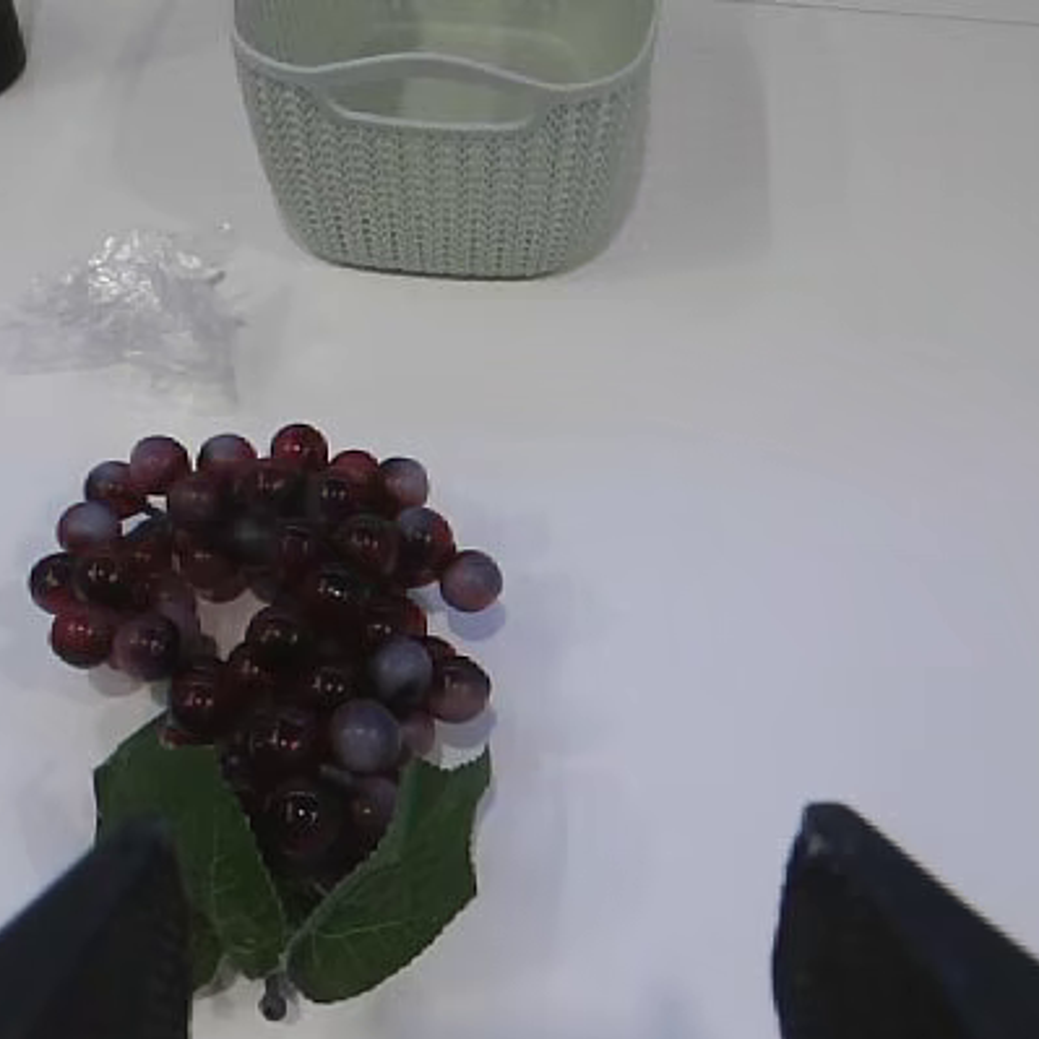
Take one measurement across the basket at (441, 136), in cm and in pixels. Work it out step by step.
Actual size ≈ 14.6 cm
Edge pixels: (256, 139), (644, 139)
Size in pixels = 644 − 256 = 388 px
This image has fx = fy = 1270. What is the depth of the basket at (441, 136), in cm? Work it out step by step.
Distance from the camera = focal length × actual size / size in pixels = 1270 × 14.6 / 388 = 47.8 cm
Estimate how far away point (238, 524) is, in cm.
36.9
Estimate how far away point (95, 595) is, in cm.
35.5
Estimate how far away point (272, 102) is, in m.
0.46
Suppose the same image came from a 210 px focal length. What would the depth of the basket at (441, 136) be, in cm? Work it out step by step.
Distance from the camera = focal length × actual size / size in pixels = 210 × 14.6 / 388 = 7.9 cm
